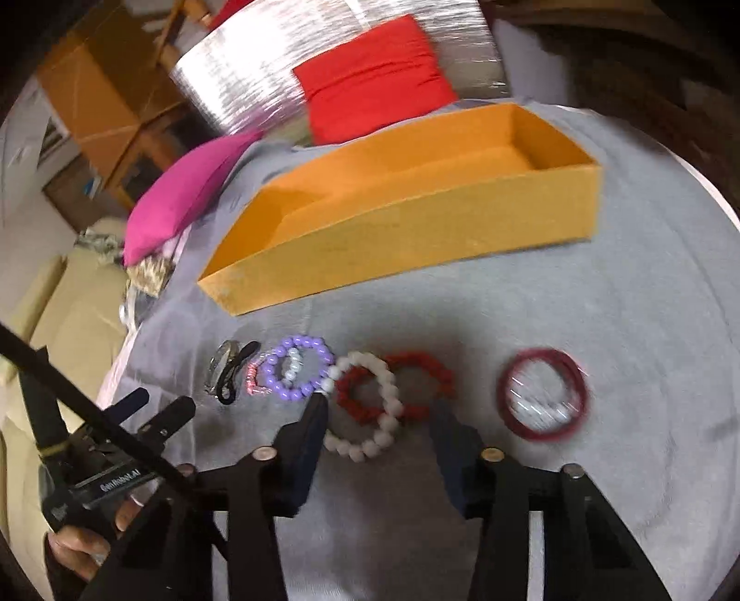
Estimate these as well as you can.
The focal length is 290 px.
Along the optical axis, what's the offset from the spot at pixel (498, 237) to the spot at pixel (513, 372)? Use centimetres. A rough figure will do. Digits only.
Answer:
-3
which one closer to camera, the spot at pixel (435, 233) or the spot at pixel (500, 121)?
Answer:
spot at pixel (435, 233)
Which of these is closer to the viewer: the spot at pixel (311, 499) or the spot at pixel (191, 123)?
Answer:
spot at pixel (311, 499)
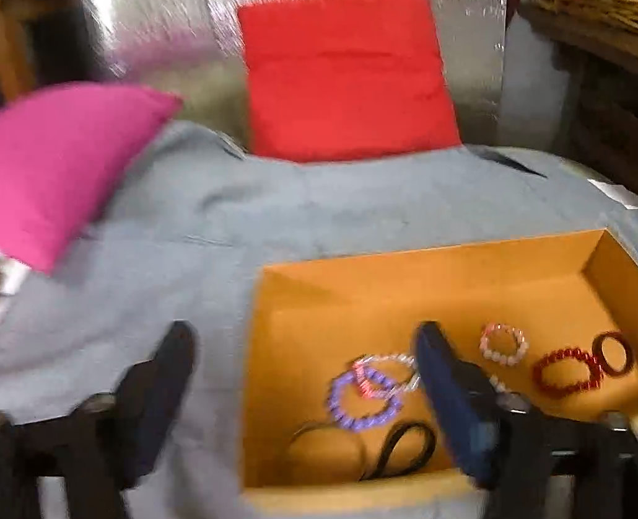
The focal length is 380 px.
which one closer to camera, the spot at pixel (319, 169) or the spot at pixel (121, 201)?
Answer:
spot at pixel (121, 201)
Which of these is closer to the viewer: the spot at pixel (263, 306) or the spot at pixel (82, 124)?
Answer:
spot at pixel (263, 306)
